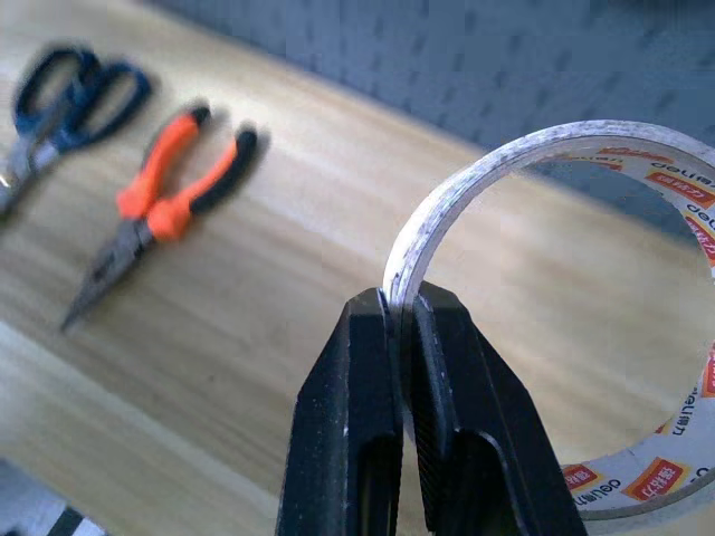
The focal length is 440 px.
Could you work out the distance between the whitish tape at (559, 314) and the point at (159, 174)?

253 mm

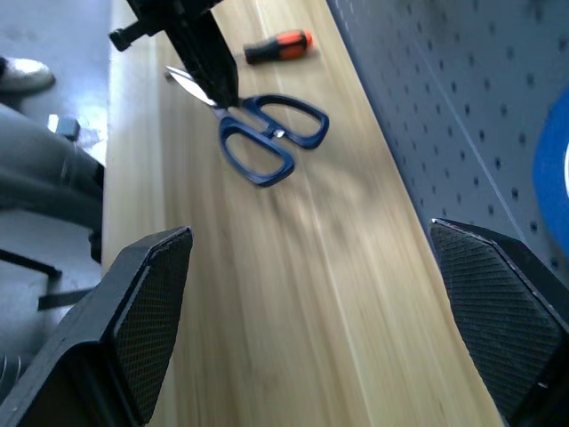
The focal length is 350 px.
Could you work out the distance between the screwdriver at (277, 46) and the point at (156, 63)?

142 mm

